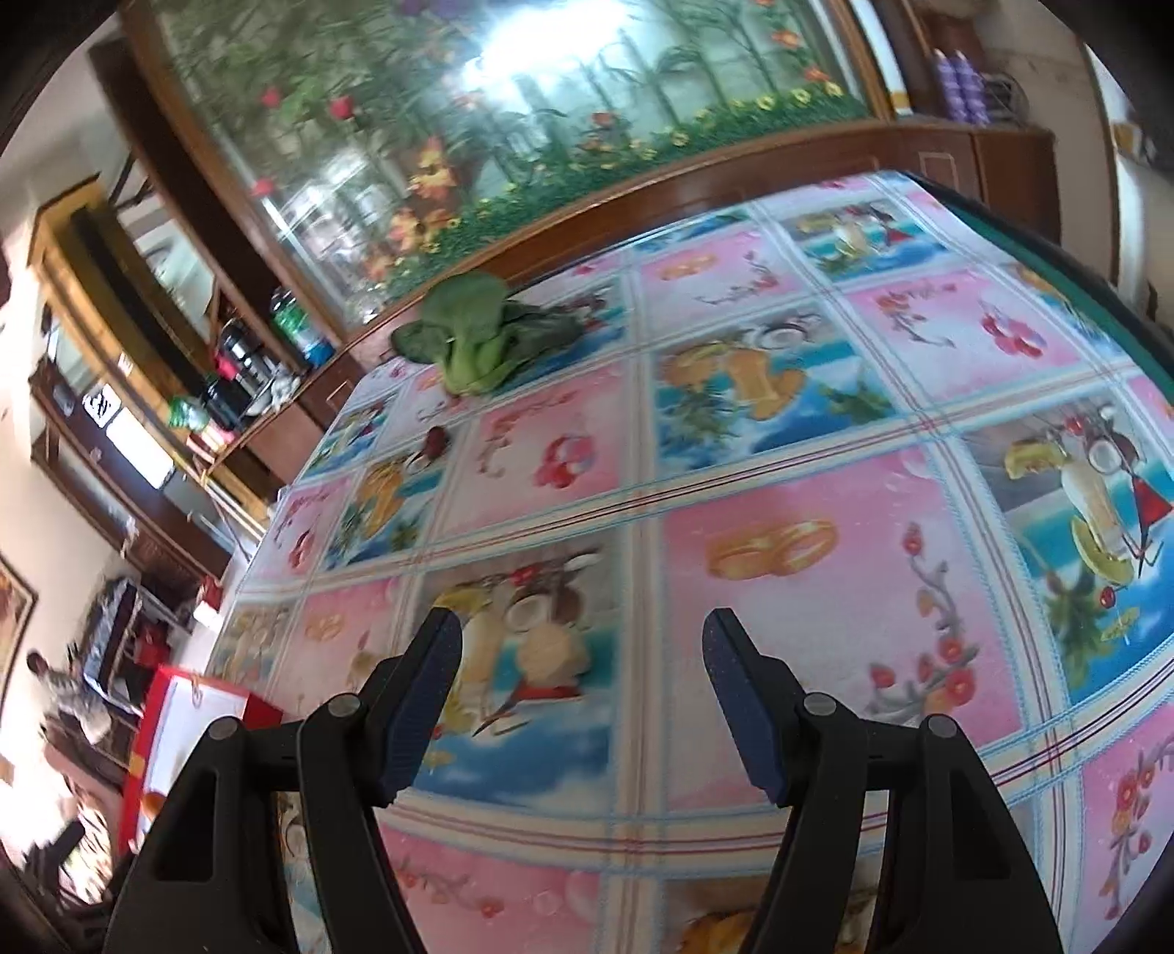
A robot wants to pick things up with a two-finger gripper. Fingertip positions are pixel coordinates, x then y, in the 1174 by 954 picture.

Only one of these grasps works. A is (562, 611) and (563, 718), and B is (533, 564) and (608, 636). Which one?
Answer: A

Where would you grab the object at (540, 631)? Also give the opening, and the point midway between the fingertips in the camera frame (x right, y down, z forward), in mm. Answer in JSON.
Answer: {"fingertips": [[526, 708], [596, 616]], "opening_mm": 48, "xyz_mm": [-8, 67, 173]}

